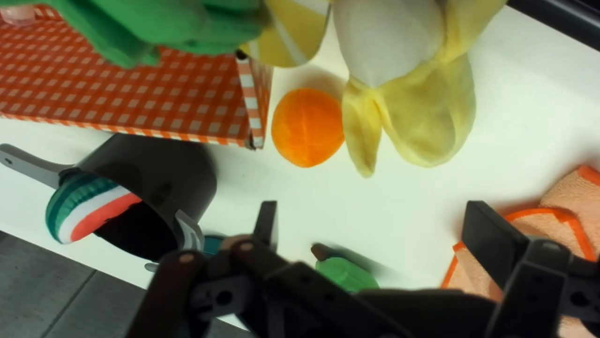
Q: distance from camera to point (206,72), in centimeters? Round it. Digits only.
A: 20
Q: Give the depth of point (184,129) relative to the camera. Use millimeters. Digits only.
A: 176
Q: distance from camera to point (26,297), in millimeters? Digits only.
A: 825
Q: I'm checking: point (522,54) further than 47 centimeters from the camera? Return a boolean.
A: false
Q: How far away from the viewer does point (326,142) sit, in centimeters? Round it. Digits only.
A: 23
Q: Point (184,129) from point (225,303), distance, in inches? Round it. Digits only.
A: 4
